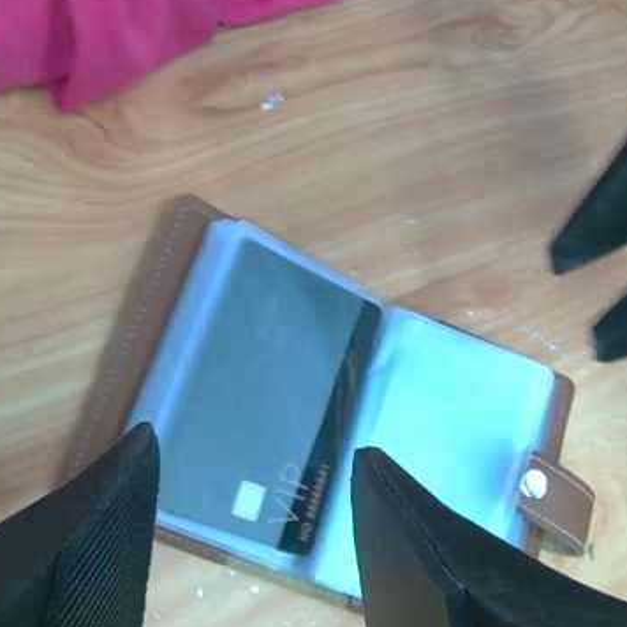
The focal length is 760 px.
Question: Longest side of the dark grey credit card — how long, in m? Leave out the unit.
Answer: 0.085

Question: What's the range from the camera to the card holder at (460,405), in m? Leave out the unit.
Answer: 0.256

